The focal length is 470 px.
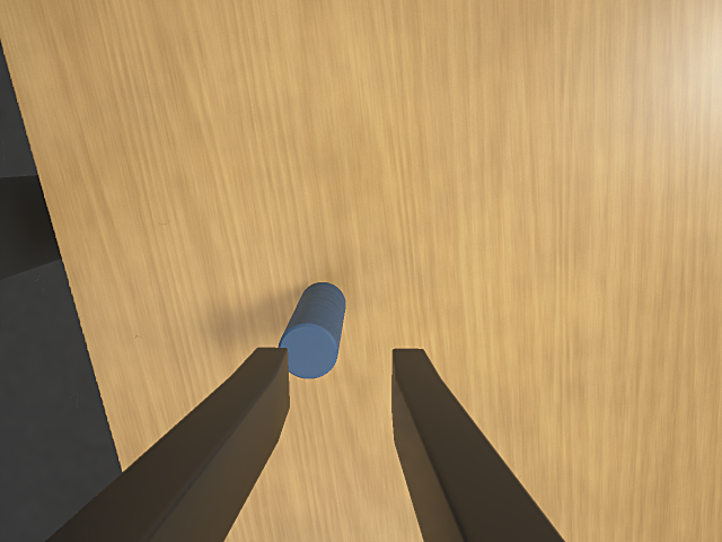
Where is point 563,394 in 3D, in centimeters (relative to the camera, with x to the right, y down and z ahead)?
(13.6, 8.3, 31.3)

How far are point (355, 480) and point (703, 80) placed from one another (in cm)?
33.0

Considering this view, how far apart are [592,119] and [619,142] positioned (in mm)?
22

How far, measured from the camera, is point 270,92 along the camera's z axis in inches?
10.61

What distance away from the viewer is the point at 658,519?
0.335 meters

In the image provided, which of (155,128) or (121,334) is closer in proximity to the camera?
(155,128)

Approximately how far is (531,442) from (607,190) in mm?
174

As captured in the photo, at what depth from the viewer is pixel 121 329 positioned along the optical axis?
30.8 cm

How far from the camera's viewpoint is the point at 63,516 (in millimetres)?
1283

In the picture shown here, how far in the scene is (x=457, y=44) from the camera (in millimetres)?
261

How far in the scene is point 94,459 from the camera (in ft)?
4.054

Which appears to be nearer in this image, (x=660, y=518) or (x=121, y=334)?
(x=121, y=334)

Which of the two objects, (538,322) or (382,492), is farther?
(382,492)

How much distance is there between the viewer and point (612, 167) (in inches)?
10.86

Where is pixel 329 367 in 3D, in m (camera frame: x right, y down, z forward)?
(-0.015, 0.047, 0.229)

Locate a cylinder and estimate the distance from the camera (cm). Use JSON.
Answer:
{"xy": [315, 331], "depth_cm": 22.4}

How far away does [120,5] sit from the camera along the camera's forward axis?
260 mm

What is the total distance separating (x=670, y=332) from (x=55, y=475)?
58.37 inches
